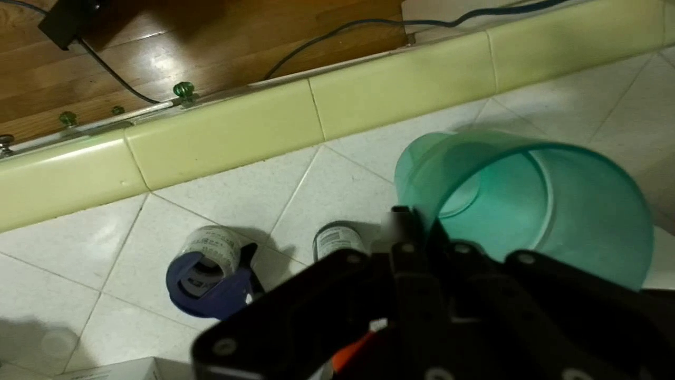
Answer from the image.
Tell me how far into the scene the spot at pixel column 140, row 19 sits, measured from the camera. No need to be exact. Spell it out. -> One hundred ten centimetres.
Tell me how far into the scene the spot at pixel column 405, row 249 sits, measured from the camera. No need to be exact. Spell it out. -> Thirteen centimetres.
Tell me how far into the scene the spot at pixel column 483, row 110 sits, measured from the camera. No need to be exact. Spell it out. -> Thirty-four centimetres.
Tell me how far into the scene the spot at pixel column 1, row 17 sits, measured from the camera. No need to be exact. Spell it out. -> One hundred five centimetres.
Tell me how far into the scene the spot at pixel column 274, row 96 sits, measured from the camera. No need to be exact. Spell it out. -> Thirty-two centimetres.
